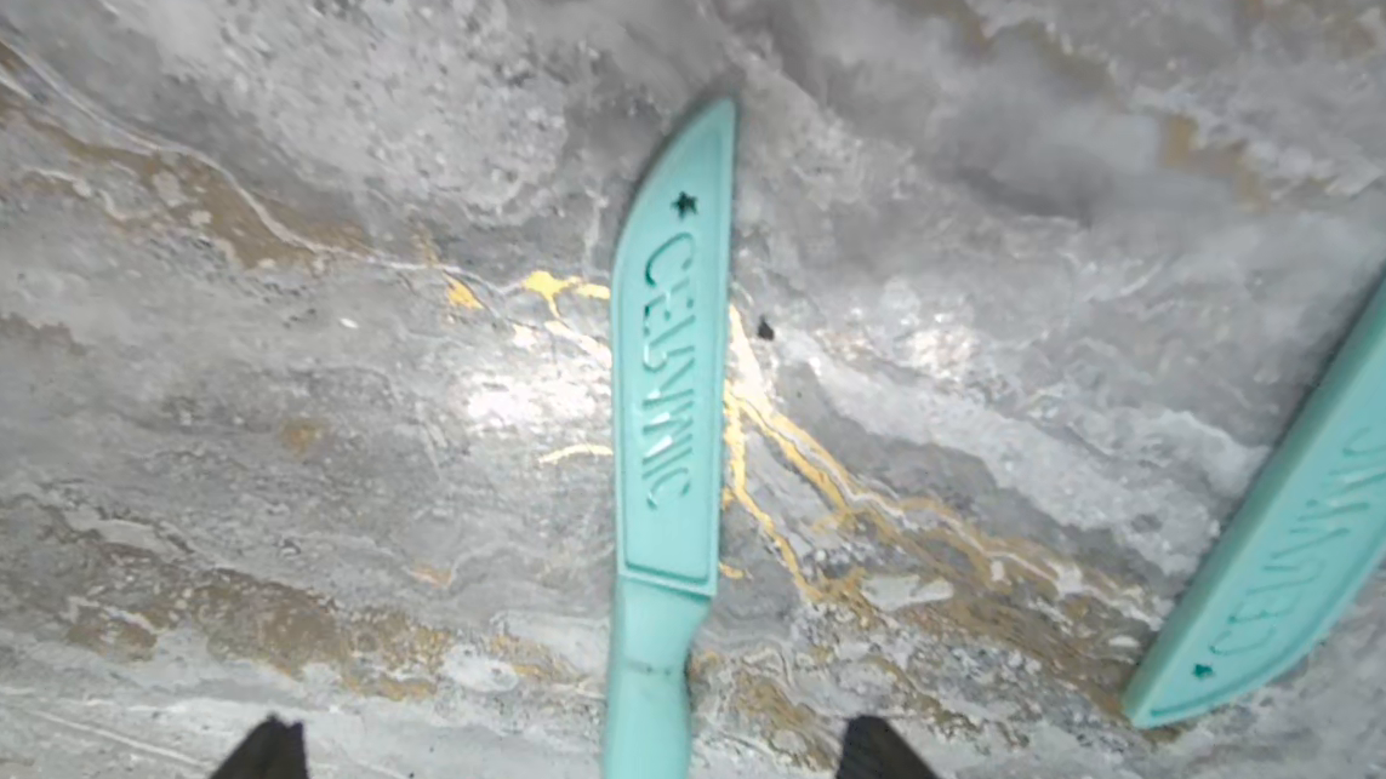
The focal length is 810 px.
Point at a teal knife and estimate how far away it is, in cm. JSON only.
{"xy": [671, 273], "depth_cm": 13.1}
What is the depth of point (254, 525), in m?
0.174
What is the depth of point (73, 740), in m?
0.216
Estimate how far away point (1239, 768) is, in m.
0.163
